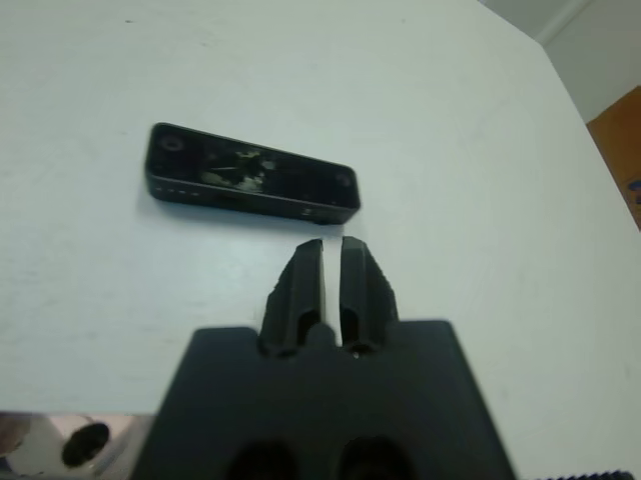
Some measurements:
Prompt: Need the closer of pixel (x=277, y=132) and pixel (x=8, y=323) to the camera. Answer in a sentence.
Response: Pixel (x=8, y=323) is nearer the lens.

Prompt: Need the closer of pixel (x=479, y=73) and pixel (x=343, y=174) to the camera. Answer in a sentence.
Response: Pixel (x=343, y=174) is nearer the lens.

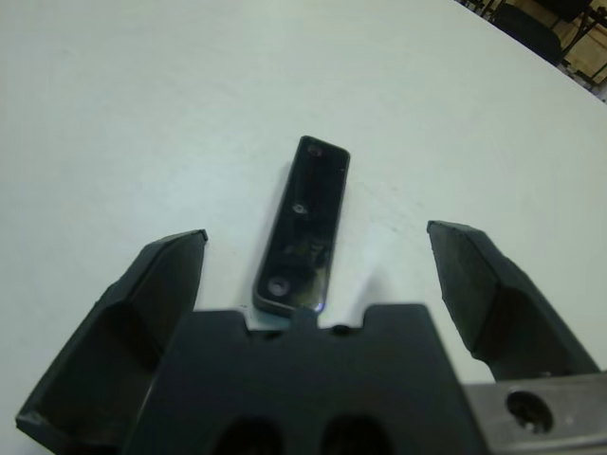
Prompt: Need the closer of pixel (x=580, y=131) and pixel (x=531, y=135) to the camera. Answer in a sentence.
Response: Pixel (x=531, y=135) is nearer the lens.

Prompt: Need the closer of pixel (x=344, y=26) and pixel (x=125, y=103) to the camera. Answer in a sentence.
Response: Pixel (x=125, y=103) is nearer the lens.

